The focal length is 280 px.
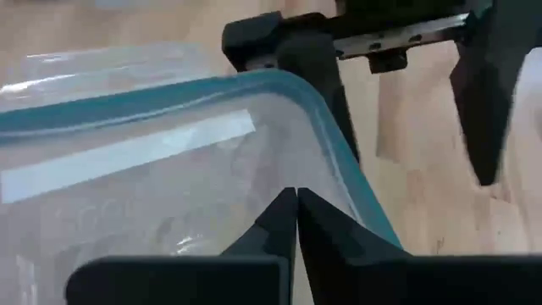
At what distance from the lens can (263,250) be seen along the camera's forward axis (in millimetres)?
60

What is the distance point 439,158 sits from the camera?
24.0 cm

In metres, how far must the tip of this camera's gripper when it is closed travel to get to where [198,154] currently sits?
0.08

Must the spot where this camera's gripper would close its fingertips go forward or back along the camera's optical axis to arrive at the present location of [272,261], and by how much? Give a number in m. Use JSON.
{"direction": "back", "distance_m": 0.075}

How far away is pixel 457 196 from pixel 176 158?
22.4cm

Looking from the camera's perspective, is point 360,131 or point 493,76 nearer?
point 493,76

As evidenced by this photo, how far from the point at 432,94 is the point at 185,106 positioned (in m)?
0.24

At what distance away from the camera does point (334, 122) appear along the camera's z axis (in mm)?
135

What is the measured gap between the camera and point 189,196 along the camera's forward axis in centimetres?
15.4

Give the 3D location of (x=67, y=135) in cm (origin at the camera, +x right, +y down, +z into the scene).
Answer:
(-11.2, -1.0, 14.8)

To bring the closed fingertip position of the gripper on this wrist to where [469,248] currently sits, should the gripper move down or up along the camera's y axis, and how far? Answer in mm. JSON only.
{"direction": "down", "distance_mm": 53}

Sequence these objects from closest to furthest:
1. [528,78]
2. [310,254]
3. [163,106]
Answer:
[310,254] < [163,106] < [528,78]

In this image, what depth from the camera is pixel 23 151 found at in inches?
5.63

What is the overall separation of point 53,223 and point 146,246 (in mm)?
47

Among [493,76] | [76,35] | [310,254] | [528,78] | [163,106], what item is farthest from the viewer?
[528,78]

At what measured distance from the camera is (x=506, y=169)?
0.25 m

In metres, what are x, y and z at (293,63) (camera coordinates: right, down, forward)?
(0.011, -0.049, 0.146)

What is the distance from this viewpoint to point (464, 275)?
0.114 ft

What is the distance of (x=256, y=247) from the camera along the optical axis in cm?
6.1

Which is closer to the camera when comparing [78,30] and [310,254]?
[310,254]

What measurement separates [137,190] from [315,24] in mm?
134

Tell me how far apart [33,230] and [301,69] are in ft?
0.52

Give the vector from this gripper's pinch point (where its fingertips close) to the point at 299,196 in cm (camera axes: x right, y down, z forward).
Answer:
(-0.1, -0.5, -1.2)

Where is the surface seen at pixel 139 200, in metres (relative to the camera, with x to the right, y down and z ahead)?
(-0.073, 0.024, 0.148)

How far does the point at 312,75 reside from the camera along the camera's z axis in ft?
0.47

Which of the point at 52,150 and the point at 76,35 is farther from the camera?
the point at 76,35

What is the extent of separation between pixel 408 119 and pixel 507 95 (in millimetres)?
132
